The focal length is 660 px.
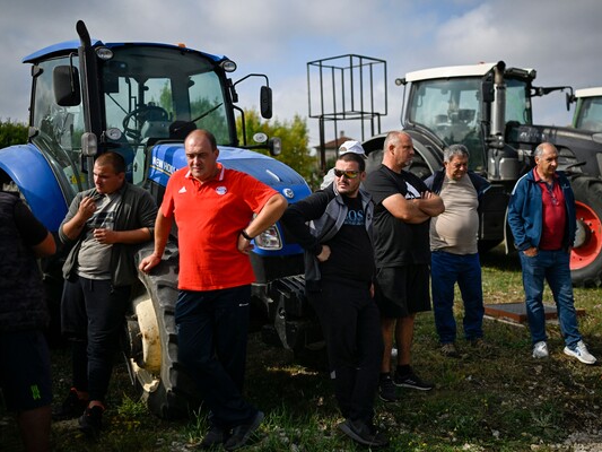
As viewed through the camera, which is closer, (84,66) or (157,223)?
(157,223)

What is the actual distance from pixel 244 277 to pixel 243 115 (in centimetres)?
211

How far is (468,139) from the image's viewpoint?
909cm

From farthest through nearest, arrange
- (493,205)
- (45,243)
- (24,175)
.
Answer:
(493,205) > (24,175) > (45,243)

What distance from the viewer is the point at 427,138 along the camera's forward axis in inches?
366

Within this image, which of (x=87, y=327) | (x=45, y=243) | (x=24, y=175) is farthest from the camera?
(x=24, y=175)

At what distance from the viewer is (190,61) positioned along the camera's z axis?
17.0ft

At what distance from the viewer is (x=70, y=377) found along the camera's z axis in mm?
4837

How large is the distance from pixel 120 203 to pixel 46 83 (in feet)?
6.64

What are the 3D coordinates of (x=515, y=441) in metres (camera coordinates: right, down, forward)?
(1.26, 1.26, 3.81)

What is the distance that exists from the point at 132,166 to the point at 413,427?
2678 millimetres

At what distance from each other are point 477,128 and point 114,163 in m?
6.28

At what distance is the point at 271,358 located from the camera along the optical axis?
5238mm

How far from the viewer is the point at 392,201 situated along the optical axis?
14.1 feet

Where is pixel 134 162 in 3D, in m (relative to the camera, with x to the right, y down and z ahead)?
(-1.21, -0.46, 4.81)

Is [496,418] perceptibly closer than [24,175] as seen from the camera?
Yes

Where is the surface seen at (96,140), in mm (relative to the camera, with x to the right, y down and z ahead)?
(-1387, -579, 4493)

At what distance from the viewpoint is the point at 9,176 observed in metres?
5.38

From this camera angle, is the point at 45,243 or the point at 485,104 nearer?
the point at 45,243

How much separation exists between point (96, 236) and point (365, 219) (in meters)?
1.57

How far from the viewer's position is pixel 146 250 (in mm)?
3960

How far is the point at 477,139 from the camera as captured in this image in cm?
900

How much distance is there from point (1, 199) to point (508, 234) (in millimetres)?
6537
